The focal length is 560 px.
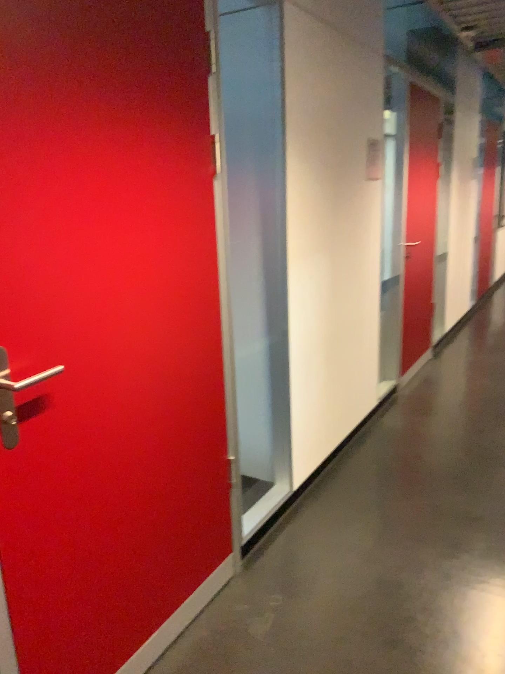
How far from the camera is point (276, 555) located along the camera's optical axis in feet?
7.53

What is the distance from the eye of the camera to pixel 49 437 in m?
1.35

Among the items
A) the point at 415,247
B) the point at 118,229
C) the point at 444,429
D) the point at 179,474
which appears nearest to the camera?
the point at 118,229

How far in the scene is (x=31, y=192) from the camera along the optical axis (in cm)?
124

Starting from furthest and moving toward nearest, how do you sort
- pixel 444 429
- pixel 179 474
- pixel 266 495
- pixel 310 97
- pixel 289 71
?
pixel 444 429, pixel 266 495, pixel 310 97, pixel 289 71, pixel 179 474

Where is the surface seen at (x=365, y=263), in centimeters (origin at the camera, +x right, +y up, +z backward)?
(65, 38, -321)

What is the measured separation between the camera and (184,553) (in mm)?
1893

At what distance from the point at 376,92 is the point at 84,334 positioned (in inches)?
95.1

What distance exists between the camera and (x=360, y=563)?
2219 mm

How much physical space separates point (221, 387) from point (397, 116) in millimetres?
2424

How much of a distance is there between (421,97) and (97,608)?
3698mm

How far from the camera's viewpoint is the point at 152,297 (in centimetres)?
163

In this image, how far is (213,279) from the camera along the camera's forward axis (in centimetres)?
190

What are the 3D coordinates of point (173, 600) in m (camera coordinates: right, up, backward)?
(-0.26, -0.89, -1.86)

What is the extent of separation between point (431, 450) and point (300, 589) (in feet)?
4.56

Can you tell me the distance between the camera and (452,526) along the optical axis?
244 cm

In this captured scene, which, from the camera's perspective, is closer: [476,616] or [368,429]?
[476,616]

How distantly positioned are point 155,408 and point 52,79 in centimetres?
91

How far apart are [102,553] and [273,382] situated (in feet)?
3.88

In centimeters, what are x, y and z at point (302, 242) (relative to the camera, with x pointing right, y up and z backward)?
(22, 38, -247)

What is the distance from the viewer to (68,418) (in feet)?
4.57

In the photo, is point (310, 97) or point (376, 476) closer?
point (310, 97)

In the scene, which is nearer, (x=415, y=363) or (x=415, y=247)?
(x=415, y=247)
